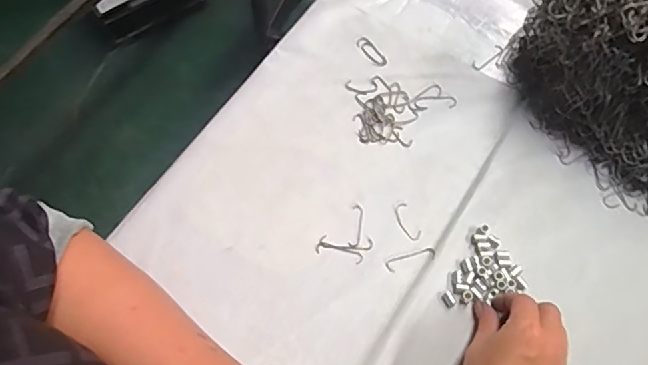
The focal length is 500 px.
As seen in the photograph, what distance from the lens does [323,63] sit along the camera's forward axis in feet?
1.772

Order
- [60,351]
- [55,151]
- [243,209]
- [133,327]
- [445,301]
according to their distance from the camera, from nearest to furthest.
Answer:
[60,351]
[133,327]
[445,301]
[243,209]
[55,151]

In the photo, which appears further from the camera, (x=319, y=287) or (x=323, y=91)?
(x=323, y=91)

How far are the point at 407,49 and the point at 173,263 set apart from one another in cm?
32.8

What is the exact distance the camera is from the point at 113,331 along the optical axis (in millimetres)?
278

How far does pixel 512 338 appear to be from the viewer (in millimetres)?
341

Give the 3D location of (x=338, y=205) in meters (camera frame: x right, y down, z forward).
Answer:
(0.014, 0.022, 0.464)

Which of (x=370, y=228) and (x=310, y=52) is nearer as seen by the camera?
(x=370, y=228)

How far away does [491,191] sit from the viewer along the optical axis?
1.525 feet

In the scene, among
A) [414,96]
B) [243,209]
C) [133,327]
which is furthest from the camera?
[414,96]

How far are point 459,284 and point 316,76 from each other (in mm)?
256

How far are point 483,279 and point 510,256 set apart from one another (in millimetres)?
34

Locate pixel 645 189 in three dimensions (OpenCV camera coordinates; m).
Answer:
(0.305, 0.007, 0.465)

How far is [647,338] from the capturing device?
404 millimetres

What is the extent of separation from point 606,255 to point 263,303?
310 millimetres

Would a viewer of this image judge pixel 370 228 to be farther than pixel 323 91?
No

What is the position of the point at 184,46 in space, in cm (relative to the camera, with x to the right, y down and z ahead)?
(-44.3, -43.1, 164.2)

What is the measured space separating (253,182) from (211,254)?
0.079 m

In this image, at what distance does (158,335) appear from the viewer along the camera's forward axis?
27.6cm

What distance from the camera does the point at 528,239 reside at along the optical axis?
1.472ft

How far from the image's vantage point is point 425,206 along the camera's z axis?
46.5 centimetres

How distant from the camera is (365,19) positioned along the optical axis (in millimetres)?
574

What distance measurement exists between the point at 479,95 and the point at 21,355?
17.78 inches
